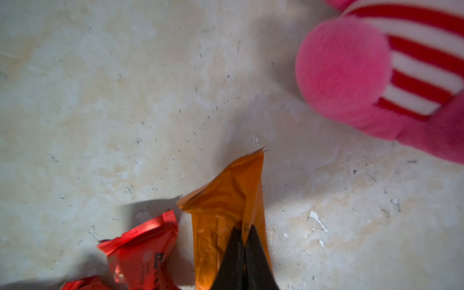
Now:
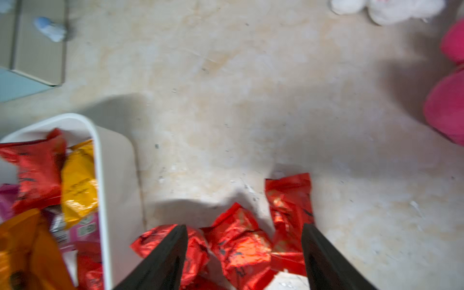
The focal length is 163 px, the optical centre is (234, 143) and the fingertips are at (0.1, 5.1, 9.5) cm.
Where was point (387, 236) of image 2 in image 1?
[287, 263]
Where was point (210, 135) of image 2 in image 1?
[31, 179]
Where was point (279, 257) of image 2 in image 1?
out of view
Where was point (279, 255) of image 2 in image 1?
out of view
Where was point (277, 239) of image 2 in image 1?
out of view
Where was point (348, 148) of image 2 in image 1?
[227, 159]
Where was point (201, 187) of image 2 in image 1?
[35, 260]
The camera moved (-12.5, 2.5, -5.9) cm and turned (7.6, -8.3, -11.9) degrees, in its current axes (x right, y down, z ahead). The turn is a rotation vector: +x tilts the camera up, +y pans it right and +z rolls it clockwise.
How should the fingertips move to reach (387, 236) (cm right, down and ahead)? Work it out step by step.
Same point in image 1: (287, 263)
Lens distortion: small
With the camera's turn undone = (287, 263) rotated by (-7.6, 8.3, 11.9) degrees = (289, 321)
Parallax in x = 289 - 387 = -98 px
Pixels from centre = 289 - 234 = 55 px
Depth = (focal length · move right - pixels from centre · move ahead) / parallax = (163 · (-12.5) - 55 · (-5.9)) / (-98) = (-2037.5 - (-324.5)) / (-98) = -1713 / (-98) = 17.5 cm
Right of the camera ≈ 16.5 cm
Down from the camera ≈ 9.4 cm
Offset = (right, down, depth) - fingertips = (16.5, 9.4, 17.5) - (0.1, 5.1, 9.5) = (16.4, 4.3, 8.0) cm
Between the fingers? no
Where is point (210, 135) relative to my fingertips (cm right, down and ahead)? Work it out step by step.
Same point in image 1: (31, 179)
Lens distortion: small
With the camera's turn undone = (31, 179) rotated by (-7.6, 8.3, 11.9) degrees = (75, 160)
Parallax in x = 75 - 210 = -135 px
Pixels from centre = 75 - 234 = -159 px
Depth = (focal length · move right - pixels from centre · move ahead) / parallax = (163 · (-12.5) - (-159) · (-5.9)) / (-135) = (-2037.5 - 938.1) / (-135) = -2975.6 / (-135) = 22.0 cm
Right of the camera = (x - centre x) · depth / focal length = (210 - 234) · 22.0 / 163 = -3.2 cm
Down from the camera = (y - centre y) · depth / focal length = (135 - 143) · 22.0 / 163 = -1.1 cm
Offset = (right, down, depth) - fingertips = (-3.2, -1.1, 22.0) - (0.1, 5.1, 9.5) = (-3.3, -6.2, 12.5) cm
Between the fingers? no
